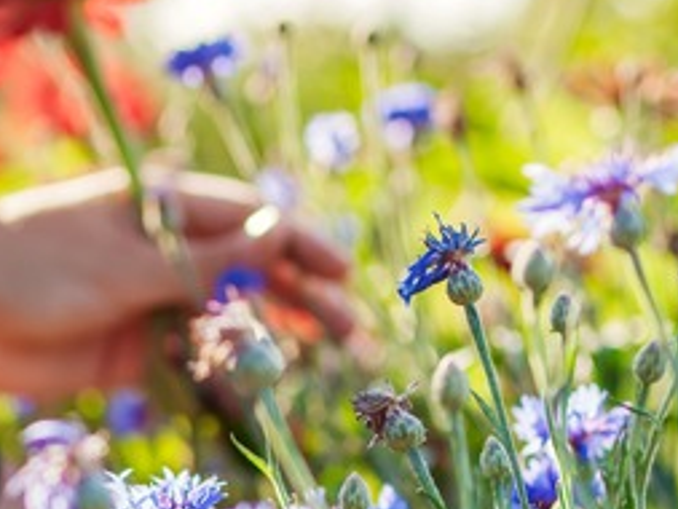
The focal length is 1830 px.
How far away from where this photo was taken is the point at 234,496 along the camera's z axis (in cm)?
135

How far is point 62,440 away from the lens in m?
1.10

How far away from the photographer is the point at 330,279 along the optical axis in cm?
135

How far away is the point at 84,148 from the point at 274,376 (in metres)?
1.40

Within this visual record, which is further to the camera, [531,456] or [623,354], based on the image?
[623,354]

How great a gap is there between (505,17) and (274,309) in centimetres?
394

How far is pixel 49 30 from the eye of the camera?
4.25ft

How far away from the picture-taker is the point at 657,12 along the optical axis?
4121 mm

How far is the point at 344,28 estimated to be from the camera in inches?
158

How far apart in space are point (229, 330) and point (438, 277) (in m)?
0.10

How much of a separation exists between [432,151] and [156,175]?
2.60 feet

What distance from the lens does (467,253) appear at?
82 cm

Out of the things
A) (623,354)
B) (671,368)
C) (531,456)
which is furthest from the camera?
(623,354)

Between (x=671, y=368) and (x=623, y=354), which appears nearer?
(x=671, y=368)

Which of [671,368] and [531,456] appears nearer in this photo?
[671,368]

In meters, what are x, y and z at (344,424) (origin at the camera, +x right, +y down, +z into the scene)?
(0.00, 0.12, 1.30)

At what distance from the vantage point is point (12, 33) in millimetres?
1270

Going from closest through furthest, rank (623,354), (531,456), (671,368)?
1. (671,368)
2. (531,456)
3. (623,354)

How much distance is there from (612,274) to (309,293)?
0.26m

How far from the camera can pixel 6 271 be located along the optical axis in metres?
1.36

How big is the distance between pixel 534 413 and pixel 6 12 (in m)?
0.56

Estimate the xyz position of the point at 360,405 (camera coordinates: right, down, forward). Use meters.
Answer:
(0.01, 0.06, 0.78)

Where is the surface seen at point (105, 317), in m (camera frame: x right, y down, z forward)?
(-0.18, 0.05, 1.38)
